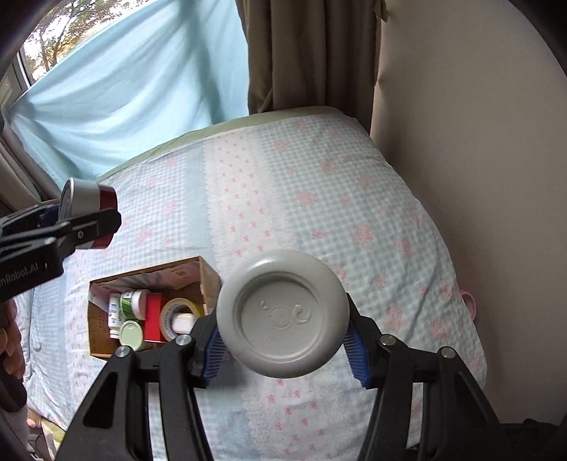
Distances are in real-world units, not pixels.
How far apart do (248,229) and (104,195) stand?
1.182 feet

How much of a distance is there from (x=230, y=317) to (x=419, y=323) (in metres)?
0.419

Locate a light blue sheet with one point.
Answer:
(124, 88)

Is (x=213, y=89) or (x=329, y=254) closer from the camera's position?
(x=329, y=254)

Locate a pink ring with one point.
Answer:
(469, 301)

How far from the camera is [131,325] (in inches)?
13.96

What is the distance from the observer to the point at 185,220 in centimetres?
50.5

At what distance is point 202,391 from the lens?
32.6 cm

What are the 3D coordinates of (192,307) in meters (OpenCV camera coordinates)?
(-0.171, 0.122, 0.372)

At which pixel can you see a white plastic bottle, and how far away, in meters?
(282, 317), 0.074 meters

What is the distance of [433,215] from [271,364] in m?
0.738

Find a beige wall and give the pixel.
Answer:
(479, 142)

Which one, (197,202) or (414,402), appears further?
(197,202)

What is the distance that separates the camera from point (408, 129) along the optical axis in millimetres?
577

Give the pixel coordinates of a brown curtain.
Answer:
(308, 53)

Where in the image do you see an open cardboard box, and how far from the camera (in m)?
(207, 279), 0.358 m

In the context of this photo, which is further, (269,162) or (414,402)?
(269,162)

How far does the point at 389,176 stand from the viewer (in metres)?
0.531

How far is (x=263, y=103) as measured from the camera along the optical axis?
2.302 ft

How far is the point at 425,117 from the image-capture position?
1.574 ft

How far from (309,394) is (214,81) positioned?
3.564 feet

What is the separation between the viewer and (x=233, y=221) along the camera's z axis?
0.492 meters

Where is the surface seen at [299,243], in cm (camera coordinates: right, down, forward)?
(3.4, 0.2, 45.8)
